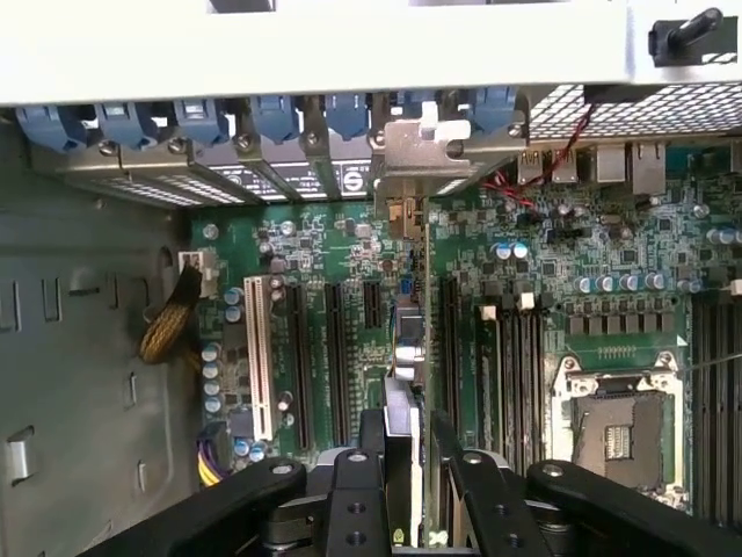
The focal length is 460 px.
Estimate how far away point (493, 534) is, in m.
0.074
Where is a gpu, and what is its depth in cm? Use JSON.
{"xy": [409, 348], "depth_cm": 14.5}
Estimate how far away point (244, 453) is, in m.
0.244
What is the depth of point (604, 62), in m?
0.096
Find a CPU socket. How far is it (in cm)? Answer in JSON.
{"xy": [615, 429], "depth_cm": 25.6}
